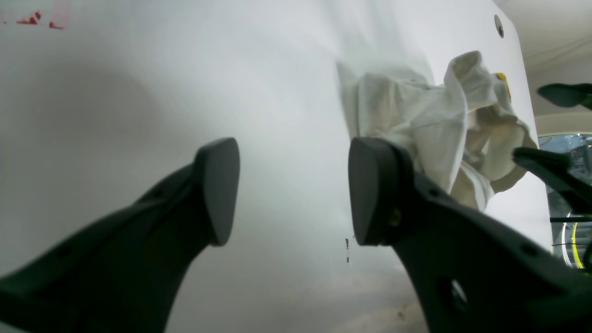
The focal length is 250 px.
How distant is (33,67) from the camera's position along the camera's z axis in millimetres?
138

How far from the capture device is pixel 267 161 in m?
0.217

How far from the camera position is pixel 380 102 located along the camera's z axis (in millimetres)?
284

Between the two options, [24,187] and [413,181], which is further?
[24,187]

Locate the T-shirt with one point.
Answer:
[429,120]

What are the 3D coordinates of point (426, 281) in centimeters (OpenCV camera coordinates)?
(3.9, 3.5, 7.7)

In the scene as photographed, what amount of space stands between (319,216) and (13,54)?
9.16 inches

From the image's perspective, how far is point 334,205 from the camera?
0.828 ft

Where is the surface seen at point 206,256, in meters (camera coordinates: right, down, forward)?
(-0.068, 0.063, 0.180)

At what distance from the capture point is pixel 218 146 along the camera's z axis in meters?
0.095

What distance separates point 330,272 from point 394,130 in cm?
16.6

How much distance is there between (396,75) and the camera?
1.100 feet

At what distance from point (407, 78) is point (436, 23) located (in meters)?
0.167

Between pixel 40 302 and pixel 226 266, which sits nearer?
pixel 40 302

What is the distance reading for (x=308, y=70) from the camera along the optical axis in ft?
0.841

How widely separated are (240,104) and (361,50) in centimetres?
18.1

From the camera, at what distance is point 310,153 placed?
0.244 metres

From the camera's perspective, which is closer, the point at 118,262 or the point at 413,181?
the point at 118,262
